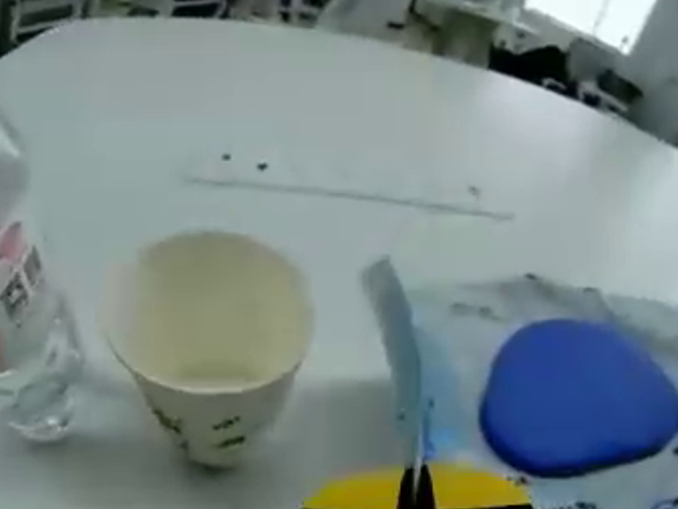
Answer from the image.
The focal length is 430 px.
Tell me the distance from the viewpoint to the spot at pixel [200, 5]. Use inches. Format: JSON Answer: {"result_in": 72.8}
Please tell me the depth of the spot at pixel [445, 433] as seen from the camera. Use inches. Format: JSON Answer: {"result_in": 5.3}
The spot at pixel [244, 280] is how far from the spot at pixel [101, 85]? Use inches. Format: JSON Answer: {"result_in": 17.4}
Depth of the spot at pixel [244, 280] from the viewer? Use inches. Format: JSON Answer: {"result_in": 6.1}
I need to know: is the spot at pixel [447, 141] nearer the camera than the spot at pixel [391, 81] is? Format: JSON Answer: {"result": true}
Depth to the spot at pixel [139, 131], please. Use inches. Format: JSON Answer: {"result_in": 14.3}
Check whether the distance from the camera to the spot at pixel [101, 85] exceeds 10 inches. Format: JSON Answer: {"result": true}
